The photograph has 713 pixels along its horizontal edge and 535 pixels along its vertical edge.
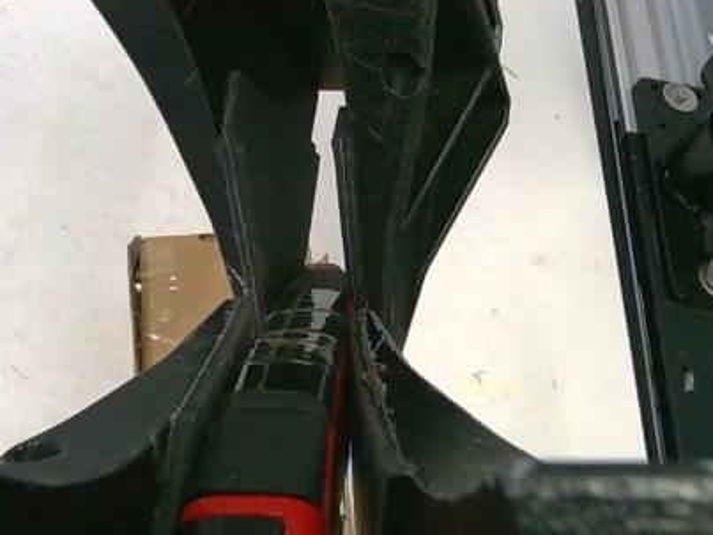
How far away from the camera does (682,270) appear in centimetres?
49.3

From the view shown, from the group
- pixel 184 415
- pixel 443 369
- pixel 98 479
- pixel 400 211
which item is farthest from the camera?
pixel 443 369

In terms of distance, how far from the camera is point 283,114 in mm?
180

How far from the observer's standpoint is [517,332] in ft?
1.493

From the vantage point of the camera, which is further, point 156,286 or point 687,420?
point 687,420

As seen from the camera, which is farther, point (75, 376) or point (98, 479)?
point (75, 376)

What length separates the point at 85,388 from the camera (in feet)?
1.262

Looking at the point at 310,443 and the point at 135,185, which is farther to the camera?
the point at 135,185

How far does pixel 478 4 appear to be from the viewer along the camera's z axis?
0.152m

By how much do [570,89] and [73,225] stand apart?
15.36 inches

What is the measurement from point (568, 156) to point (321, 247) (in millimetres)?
210

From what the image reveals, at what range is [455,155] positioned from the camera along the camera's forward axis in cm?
17.5

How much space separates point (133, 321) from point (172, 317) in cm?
2.2

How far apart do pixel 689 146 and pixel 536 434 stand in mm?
241

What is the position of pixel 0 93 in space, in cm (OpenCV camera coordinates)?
(-24.1, -11.8, 45.4)

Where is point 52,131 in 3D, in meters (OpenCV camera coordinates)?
(-0.202, -0.090, 0.449)

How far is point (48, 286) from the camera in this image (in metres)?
0.405

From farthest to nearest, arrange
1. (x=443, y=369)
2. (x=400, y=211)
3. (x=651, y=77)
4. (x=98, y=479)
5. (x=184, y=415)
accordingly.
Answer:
(x=651, y=77), (x=443, y=369), (x=400, y=211), (x=184, y=415), (x=98, y=479)

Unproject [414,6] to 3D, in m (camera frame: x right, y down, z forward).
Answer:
(0.010, -0.046, 0.123)

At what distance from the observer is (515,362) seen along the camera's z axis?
0.446 meters

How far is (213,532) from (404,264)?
0.335 ft

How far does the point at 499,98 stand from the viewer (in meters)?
0.174
